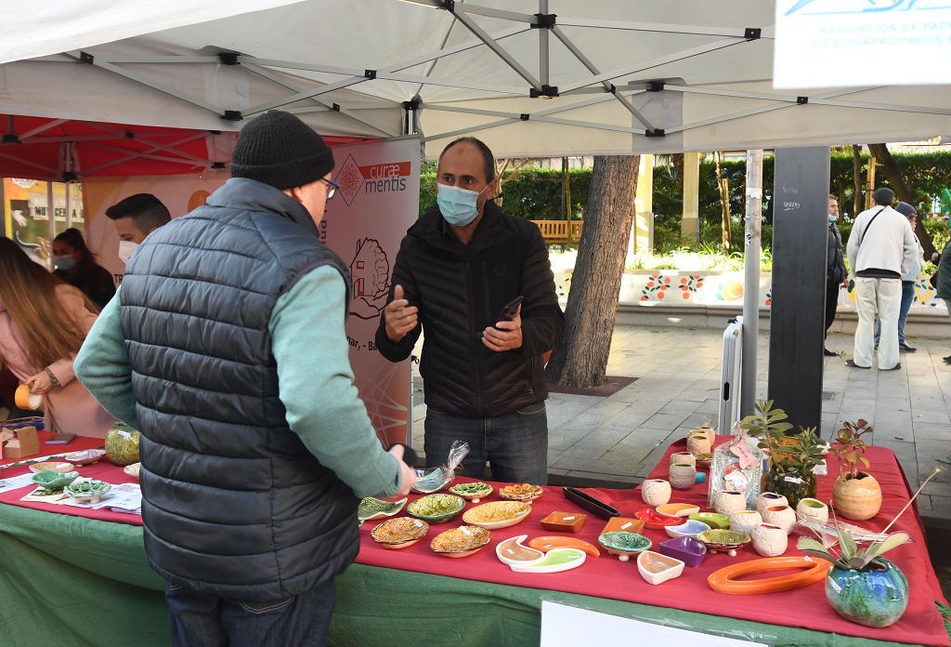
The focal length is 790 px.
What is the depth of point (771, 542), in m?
1.85
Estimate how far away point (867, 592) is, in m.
1.52
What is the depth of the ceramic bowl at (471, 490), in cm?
236.9
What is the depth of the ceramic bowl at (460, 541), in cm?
193.7
